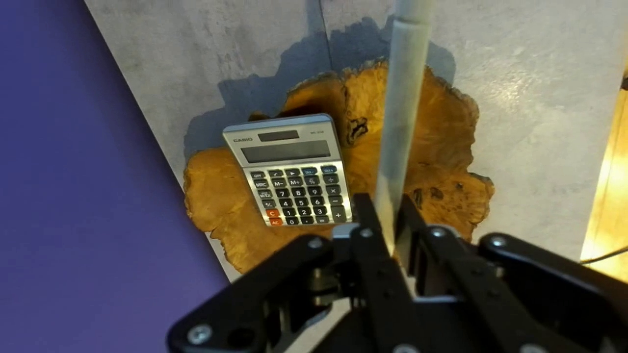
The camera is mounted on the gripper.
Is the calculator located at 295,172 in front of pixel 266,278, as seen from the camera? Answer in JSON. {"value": false}
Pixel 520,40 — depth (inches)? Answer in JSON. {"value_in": 11.1}
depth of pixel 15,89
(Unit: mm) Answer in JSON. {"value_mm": 309}
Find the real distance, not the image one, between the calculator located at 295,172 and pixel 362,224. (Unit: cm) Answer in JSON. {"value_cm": 20.4}
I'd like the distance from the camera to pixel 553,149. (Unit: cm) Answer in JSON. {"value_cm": 32.2}
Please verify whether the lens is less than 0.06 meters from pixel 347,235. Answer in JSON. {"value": false}
